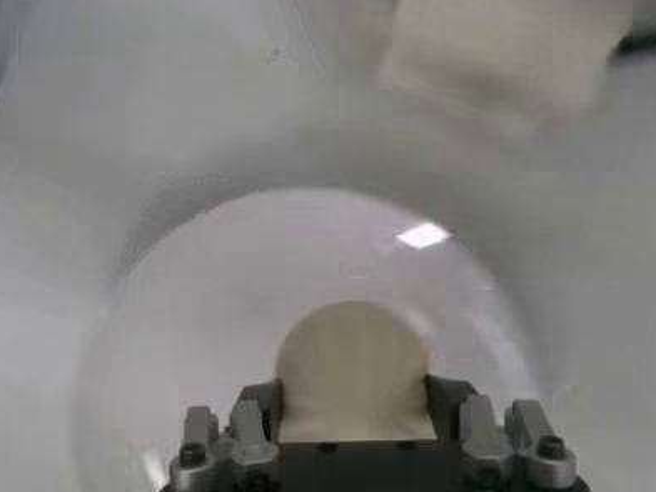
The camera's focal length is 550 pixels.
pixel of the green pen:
Not visible
the spot at pixel column 4, row 387 range from camera:
14.5 in
